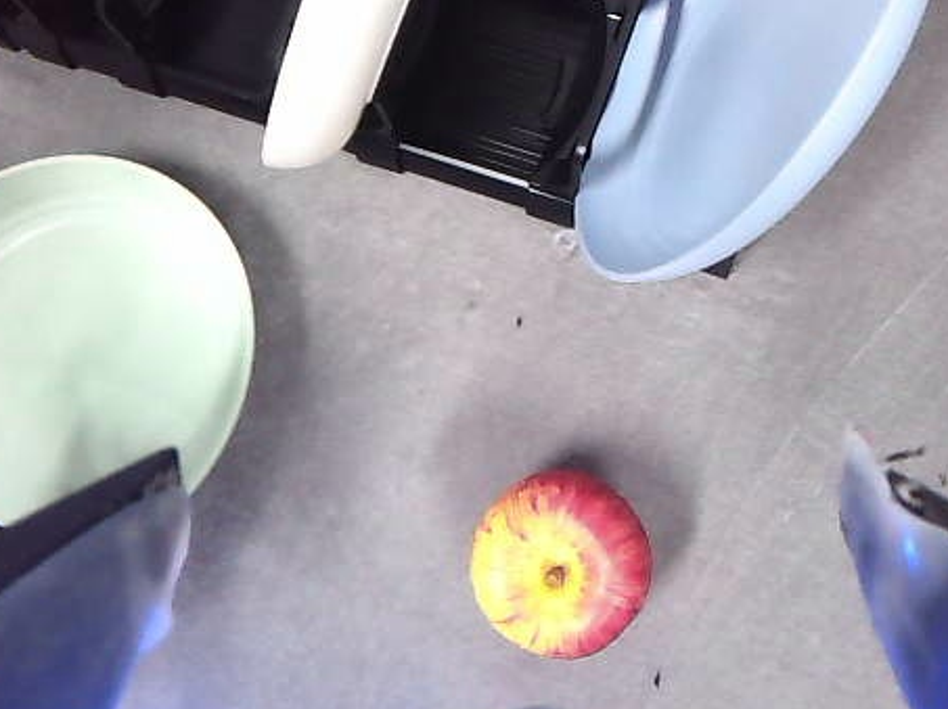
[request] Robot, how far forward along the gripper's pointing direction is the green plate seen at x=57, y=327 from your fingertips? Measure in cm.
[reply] About 30.4 centimeters.
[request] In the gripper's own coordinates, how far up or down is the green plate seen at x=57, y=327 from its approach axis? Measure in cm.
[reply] Down by 10.7 centimeters.
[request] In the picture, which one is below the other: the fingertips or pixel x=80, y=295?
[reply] The fingertips.
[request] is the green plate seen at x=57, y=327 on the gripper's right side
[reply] Nope.
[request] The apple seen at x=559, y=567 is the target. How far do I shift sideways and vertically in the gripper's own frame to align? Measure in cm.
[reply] Right by 1.4 centimeters / down by 15.3 centimeters.
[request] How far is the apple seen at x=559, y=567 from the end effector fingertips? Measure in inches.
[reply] About 9.3 inches.
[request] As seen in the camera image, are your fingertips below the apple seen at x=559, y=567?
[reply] Nope.
